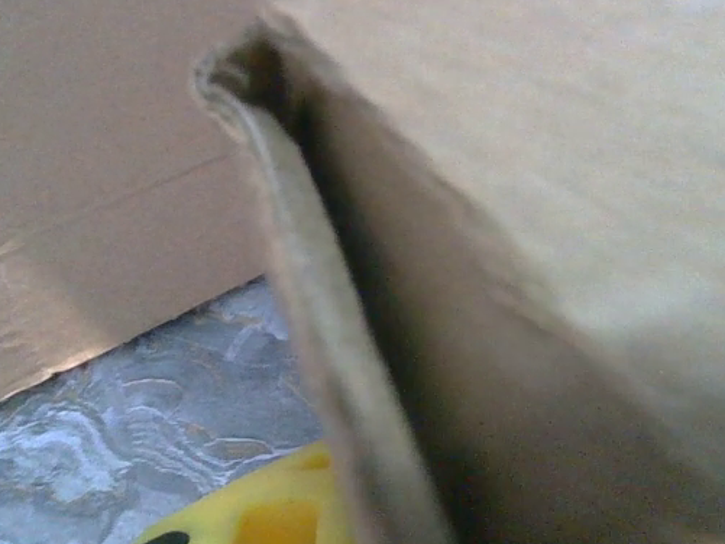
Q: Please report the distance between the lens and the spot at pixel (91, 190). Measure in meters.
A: Around 0.165 meters
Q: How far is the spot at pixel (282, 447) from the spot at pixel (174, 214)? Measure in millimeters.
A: Around 73 millimeters
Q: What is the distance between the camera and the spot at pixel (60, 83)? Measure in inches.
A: Around 7.0 inches
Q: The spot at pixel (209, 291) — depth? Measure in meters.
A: Around 0.162 meters
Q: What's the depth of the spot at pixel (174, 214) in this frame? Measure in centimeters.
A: Around 16.6 centimeters
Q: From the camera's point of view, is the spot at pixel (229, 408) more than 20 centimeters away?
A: No
